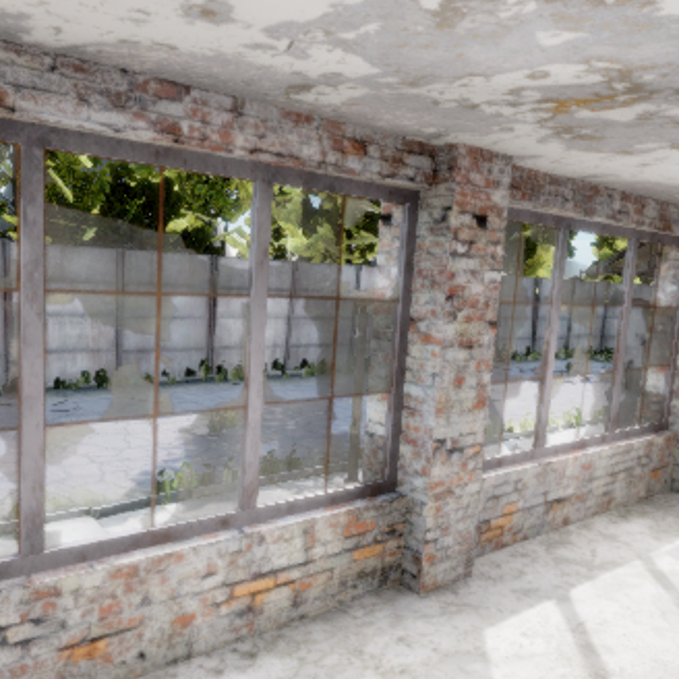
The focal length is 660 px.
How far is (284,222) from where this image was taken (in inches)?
1055

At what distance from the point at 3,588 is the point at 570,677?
3.21 metres

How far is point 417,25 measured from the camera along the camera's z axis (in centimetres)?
245

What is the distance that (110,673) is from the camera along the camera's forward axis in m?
3.48

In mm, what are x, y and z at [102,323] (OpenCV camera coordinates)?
(-6599, -401, 18142)

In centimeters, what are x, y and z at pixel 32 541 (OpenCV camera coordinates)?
(-155, 102, 324)

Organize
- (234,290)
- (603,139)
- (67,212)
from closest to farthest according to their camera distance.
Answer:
1. (603,139)
2. (67,212)
3. (234,290)

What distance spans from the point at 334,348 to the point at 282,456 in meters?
11.4

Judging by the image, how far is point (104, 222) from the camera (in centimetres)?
2115

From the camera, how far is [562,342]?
33.3m

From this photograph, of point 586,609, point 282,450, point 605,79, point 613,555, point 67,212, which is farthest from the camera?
point 67,212

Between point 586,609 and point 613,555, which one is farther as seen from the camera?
point 613,555

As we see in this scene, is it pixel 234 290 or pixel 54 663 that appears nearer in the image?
pixel 54 663

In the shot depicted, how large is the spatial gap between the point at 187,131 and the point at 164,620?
268 centimetres

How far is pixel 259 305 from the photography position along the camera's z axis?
13.0 ft

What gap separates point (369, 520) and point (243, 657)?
126cm

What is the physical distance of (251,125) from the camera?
12.0 feet

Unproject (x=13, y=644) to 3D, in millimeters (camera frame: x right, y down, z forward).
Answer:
(-1598, 1495, 3128)

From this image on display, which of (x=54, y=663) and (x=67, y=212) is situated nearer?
(x=54, y=663)

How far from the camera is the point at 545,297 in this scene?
105ft

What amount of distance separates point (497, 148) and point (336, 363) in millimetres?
18553

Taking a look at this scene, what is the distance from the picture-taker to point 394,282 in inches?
194

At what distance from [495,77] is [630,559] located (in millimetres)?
4474
